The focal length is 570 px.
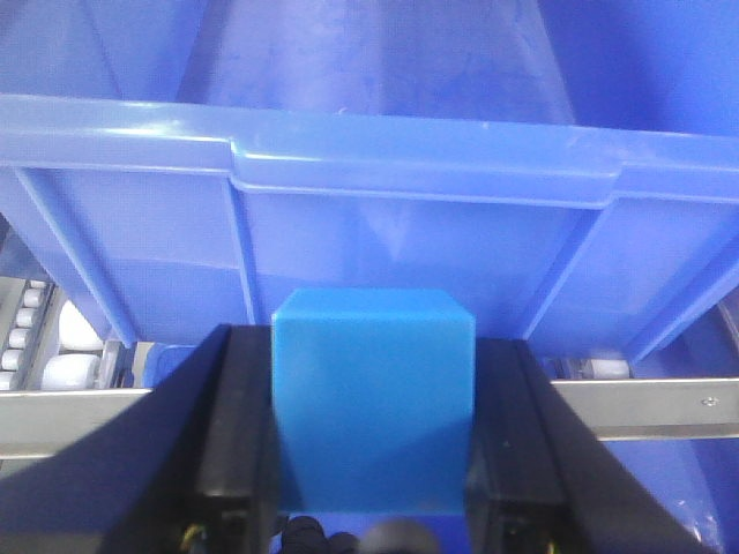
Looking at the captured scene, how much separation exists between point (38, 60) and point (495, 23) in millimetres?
412

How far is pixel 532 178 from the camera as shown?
0.18m

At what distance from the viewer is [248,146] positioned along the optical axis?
0.18 m

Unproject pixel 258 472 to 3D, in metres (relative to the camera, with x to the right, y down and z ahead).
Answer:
(-0.014, 0.032, 0.081)

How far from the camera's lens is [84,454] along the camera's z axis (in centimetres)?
7.2

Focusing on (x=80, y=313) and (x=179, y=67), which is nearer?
(x=80, y=313)

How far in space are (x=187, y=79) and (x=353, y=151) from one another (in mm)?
322

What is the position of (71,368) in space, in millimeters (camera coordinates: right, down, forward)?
(-156, 65, 317)

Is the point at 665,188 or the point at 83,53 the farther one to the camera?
the point at 83,53

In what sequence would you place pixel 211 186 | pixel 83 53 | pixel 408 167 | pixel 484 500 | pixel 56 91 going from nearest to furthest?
1. pixel 484 500
2. pixel 408 167
3. pixel 211 186
4. pixel 56 91
5. pixel 83 53

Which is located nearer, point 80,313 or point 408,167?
point 408,167

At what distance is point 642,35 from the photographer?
0.36m

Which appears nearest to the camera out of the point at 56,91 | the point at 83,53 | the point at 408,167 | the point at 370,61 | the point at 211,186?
the point at 408,167

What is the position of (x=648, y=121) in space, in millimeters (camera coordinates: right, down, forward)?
(179, -79, 352)

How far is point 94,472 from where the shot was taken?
0.222ft

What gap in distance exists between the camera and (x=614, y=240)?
9.11 inches

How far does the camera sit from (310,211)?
0.713ft

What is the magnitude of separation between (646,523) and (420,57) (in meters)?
0.48

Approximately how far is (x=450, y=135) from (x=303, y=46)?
34.6cm

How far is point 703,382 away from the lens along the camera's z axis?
308 millimetres

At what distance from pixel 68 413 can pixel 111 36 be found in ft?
0.67

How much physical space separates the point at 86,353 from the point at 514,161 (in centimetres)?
26.8

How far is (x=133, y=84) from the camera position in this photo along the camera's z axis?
35.7cm
